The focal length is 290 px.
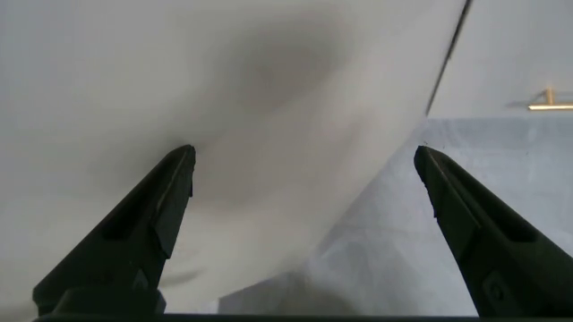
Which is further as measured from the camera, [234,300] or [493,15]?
[234,300]

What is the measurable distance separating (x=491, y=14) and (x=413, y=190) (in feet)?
1.435

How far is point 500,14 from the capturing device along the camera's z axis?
1.034ft

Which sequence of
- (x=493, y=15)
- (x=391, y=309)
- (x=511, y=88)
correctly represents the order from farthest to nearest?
(x=391, y=309) → (x=511, y=88) → (x=493, y=15)

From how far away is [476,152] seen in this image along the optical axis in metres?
0.671

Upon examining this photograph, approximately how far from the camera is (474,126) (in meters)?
0.695

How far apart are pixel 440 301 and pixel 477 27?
53.2 cm

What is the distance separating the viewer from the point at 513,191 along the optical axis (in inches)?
24.96

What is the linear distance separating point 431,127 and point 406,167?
0.118 m

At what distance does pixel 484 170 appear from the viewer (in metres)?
0.658

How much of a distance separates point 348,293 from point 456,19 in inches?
22.65

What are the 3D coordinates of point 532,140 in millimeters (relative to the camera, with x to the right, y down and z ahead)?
(535, -42, 648)

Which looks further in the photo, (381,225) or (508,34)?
(381,225)

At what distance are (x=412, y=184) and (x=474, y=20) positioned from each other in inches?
16.81

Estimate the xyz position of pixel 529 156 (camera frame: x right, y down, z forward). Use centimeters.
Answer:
(52.5, -0.9, 64.3)

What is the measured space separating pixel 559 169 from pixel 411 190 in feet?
0.959

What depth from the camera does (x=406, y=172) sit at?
69.9 cm

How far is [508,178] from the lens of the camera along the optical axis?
0.642 metres

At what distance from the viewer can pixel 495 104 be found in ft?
1.640

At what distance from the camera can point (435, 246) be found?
25.27 inches

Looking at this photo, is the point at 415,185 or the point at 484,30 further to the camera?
the point at 415,185

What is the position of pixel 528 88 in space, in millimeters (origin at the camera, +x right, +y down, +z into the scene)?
(363, -107, 446)

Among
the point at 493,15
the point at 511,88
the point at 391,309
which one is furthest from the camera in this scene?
the point at 391,309
